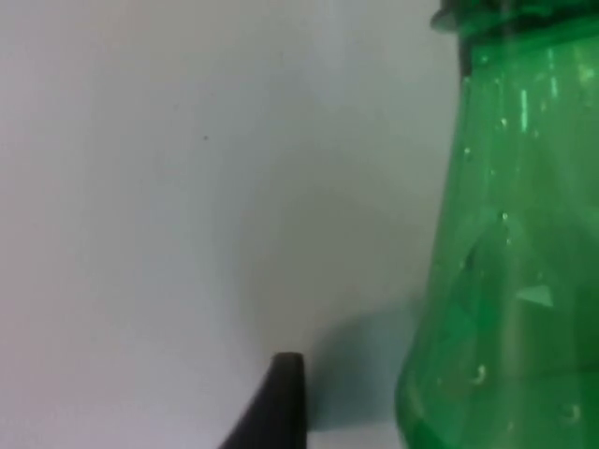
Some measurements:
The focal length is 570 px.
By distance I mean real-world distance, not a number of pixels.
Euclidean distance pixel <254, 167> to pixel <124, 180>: 1 inch.
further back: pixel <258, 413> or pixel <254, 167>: Pixel <254, 167>.
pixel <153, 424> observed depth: 5 inches.
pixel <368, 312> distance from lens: 5 inches.
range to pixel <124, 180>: 5 inches.
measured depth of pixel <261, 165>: 5 inches.
